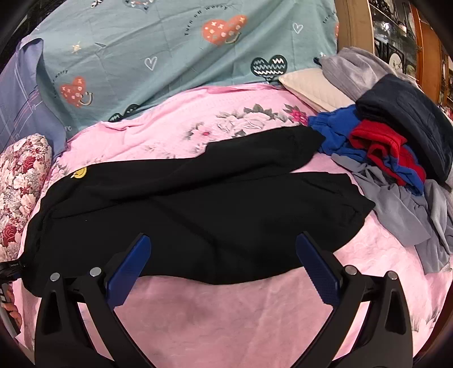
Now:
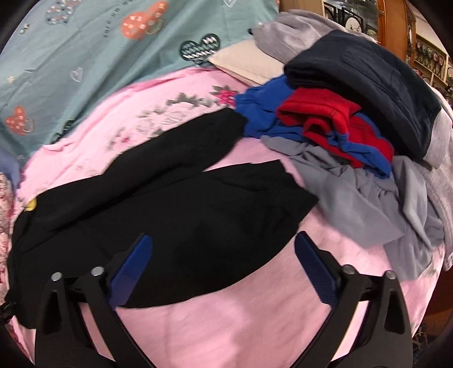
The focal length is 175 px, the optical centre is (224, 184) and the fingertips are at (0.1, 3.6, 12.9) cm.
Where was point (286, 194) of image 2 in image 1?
[355, 197]
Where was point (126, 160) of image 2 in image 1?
[220, 150]
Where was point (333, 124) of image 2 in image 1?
[390, 150]
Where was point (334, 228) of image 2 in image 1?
[385, 227]
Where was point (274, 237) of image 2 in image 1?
[350, 226]
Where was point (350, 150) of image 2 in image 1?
[398, 170]
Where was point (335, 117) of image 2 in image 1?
[393, 145]
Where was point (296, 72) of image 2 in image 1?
[365, 108]
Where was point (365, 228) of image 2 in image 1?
[405, 229]
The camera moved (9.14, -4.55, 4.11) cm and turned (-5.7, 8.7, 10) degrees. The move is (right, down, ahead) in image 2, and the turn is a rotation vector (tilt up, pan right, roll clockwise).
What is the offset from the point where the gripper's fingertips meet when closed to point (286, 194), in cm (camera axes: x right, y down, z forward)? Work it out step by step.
Match in image 1: (355, 197)
Lens distortion: too large to triangulate
Depth ≈ 20.2 cm
Right of the camera ≈ 7.5 cm
Down from the camera ≈ 1.2 cm
Offset = (right, down, depth) - fingertips = (7.5, 1.2, 20.2) - (0.1, 3.6, 12.9) = (7.4, -2.4, 7.3) cm
Is that point where the fingertips would close? no
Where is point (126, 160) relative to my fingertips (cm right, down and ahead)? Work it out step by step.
Match in image 1: (220, 150)
Lens distortion: too large to triangulate
Depth ≈ 23.4 cm
Right of the camera ≈ -14.8 cm
Down from the camera ≈ -3.6 cm
Offset = (right, down, depth) - fingertips = (-14.8, -3.6, 23.4) - (0.1, 3.6, 12.9) = (-14.9, -7.2, 10.5) cm
Is that point where the fingertips would close? no
